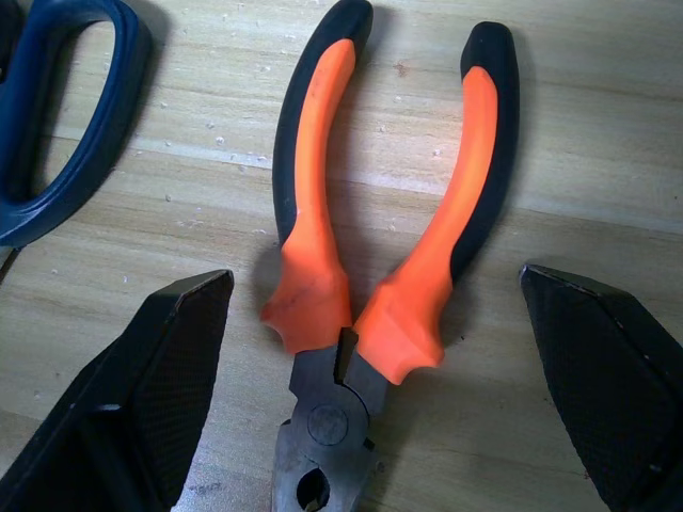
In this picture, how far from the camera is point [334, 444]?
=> 9.0 centimeters
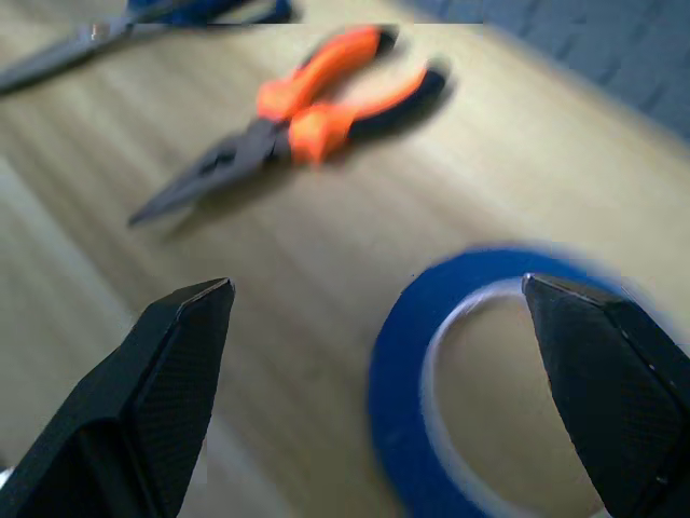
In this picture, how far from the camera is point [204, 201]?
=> 18.8 centimeters
